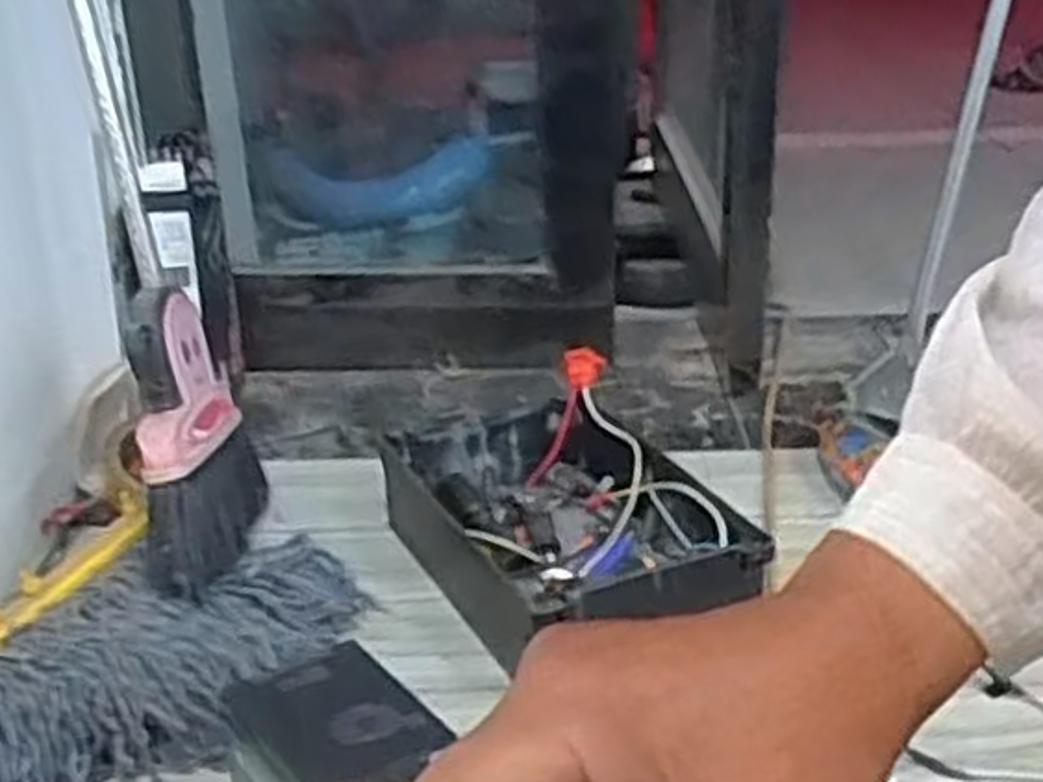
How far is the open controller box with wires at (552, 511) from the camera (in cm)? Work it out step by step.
Opposite edges: (490, 657), (763, 528)
Actual size ≈ 26.2 cm
Size in the image = sqrt((763 - 490)^2 + (657 - 528)^2) = 302 px
Focal length ≈ 1270 px
Distance from the camera = focal length * actual size / size in the image = 1270 * 26.2 / 302 = 110.2 cm
